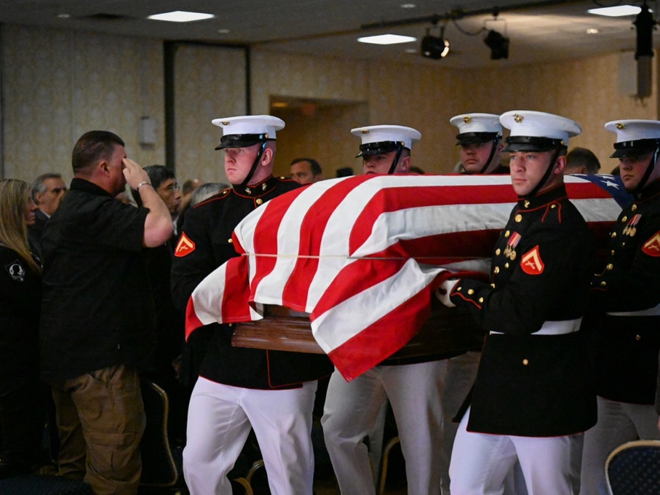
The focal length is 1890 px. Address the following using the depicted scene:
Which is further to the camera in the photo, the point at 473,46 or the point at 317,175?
the point at 473,46

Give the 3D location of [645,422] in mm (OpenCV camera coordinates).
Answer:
(1058, 586, 6310)

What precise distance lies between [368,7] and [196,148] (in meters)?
4.73

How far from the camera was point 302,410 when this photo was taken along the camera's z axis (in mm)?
6382

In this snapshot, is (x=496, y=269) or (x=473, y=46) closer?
(x=496, y=269)

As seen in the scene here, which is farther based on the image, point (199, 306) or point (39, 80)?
point (39, 80)

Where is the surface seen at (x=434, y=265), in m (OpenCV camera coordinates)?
(0.31, 0.05, 5.59)

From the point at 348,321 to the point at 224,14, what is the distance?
13279mm

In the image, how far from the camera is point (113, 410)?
723cm

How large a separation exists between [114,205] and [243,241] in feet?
3.79

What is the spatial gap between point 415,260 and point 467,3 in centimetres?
1236

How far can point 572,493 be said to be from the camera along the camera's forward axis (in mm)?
5399

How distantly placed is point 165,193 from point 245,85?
12577mm

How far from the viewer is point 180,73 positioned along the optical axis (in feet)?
71.3

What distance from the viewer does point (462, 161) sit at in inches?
317

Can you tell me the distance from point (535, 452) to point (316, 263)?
881mm

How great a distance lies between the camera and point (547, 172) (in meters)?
5.46

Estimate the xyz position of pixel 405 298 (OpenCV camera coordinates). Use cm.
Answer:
(21, 14, 535)

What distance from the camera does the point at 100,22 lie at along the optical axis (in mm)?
19118

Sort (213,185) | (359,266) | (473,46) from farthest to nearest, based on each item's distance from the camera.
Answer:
(473,46), (213,185), (359,266)

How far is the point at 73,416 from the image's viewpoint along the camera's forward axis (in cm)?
778

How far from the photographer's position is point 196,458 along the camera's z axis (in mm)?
6381

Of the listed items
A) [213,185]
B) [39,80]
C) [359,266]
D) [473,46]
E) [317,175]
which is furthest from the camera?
[473,46]
